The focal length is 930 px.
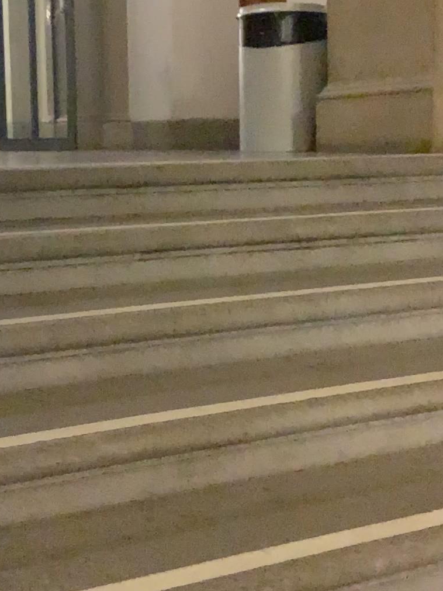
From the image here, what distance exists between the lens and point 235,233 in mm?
2694

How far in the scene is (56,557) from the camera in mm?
1610

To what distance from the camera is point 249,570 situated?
1592 millimetres

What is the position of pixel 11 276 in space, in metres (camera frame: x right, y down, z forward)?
(-0.51, -0.04, 2.25)

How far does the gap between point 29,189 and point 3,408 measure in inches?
35.3

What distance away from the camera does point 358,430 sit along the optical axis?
2061 mm

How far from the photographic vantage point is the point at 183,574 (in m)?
1.54

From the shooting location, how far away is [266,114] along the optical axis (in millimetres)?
4473

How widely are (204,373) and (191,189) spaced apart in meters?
0.92

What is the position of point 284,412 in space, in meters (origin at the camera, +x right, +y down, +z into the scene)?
(0.13, 0.25, 2.02)

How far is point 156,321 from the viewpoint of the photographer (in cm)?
223

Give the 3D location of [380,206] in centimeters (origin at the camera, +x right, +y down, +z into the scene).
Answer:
(51, -28, 297)

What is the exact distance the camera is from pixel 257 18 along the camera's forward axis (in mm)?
4445

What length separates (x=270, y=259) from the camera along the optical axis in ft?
8.50
